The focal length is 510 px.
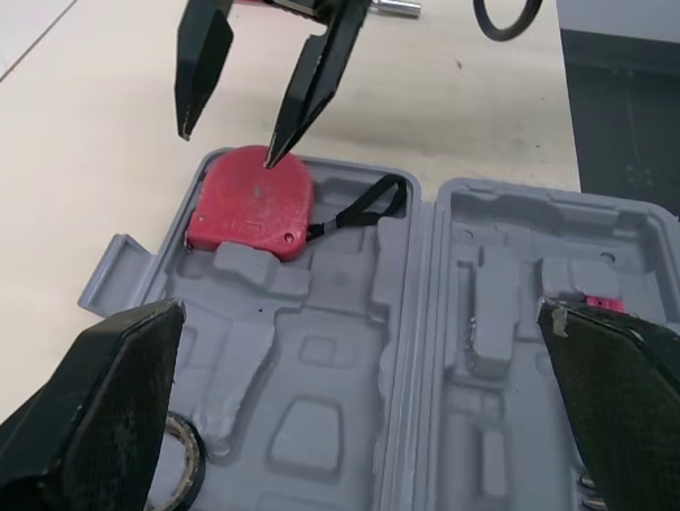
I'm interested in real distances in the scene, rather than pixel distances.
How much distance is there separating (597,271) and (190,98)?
0.642ft

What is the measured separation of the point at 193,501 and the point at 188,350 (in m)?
0.06

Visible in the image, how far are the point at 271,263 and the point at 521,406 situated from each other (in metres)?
0.13

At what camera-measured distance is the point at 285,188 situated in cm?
26.2

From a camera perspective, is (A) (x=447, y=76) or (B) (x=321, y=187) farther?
(A) (x=447, y=76)

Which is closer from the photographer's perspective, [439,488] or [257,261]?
[439,488]

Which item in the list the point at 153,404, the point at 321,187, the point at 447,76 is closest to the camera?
the point at 153,404

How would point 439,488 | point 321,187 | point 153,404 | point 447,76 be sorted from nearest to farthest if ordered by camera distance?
point 153,404 → point 439,488 → point 321,187 → point 447,76

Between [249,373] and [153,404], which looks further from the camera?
[249,373]

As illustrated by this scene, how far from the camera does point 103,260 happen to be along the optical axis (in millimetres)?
218

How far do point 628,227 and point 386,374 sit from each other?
0.15 m

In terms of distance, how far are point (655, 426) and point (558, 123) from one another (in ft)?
0.97

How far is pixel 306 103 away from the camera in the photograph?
0.20 m

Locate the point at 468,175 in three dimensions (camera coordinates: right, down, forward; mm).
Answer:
(74, -47, 304)

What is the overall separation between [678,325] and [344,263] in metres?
0.15

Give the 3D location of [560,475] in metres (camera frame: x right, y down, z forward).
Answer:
(0.083, 0.083, 0.195)

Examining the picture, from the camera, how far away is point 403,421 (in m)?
0.20

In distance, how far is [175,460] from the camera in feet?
0.63

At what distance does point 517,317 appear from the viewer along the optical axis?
22.9 cm

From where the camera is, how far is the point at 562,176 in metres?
0.30

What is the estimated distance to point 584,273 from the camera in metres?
0.24

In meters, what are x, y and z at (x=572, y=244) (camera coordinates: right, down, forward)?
(0.118, -0.005, 0.265)

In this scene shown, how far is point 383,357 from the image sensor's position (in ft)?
0.71
